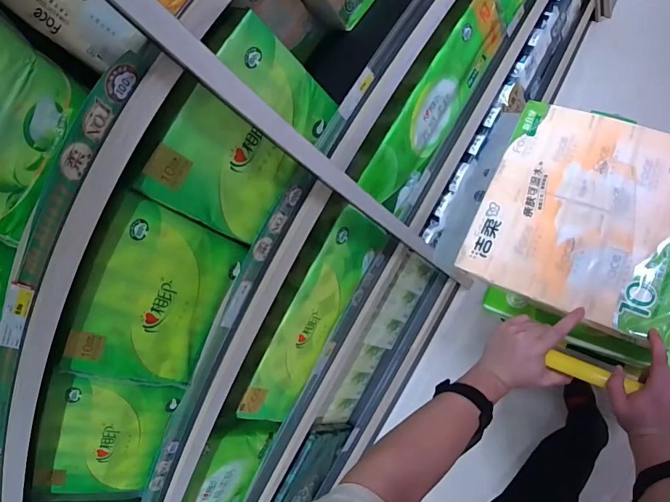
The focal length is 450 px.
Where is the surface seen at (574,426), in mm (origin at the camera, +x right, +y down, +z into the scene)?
(628, 513, 1049)

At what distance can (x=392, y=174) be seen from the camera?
0.946m

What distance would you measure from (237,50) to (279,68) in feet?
0.282

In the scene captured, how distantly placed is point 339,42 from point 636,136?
629mm

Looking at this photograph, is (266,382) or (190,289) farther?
(266,382)

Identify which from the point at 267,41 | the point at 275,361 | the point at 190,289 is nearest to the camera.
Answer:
the point at 267,41

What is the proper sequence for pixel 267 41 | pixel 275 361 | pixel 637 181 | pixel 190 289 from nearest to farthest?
1. pixel 637 181
2. pixel 267 41
3. pixel 190 289
4. pixel 275 361

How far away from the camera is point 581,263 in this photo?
489 mm

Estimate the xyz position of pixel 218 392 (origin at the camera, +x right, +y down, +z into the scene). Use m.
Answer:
(-0.222, 0.256, 0.768)

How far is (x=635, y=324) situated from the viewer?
1.427ft

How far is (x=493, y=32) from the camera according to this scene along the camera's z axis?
3.273 feet

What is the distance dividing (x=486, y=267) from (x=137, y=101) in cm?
48.5

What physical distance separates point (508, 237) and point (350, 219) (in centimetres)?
41.2

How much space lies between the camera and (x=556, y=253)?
511 millimetres

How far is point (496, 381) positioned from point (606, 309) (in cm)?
16.0

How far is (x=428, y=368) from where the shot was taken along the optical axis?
1.378 m

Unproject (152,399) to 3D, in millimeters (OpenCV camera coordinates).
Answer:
(-320, 252, 687)

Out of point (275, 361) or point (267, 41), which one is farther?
point (275, 361)

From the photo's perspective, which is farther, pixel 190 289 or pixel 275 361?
pixel 275 361

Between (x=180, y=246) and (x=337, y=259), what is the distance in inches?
15.39

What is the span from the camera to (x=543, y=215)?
53.4 centimetres

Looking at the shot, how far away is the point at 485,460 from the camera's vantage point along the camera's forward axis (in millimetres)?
1203

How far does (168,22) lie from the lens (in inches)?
15.83
